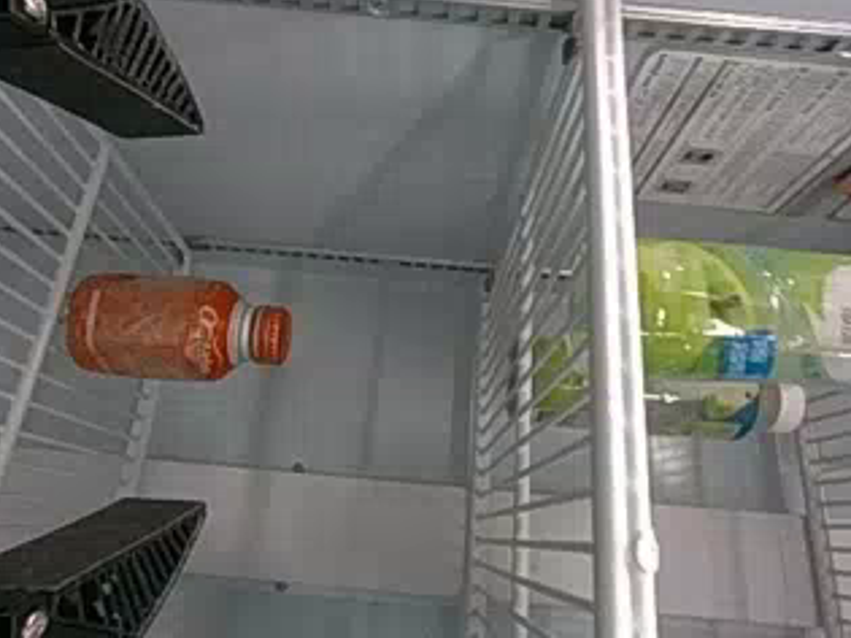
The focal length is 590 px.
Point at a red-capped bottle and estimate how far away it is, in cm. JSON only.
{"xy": [158, 328], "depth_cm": 34.7}
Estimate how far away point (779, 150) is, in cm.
34.9
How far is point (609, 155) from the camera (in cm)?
20.0
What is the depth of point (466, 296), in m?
0.561
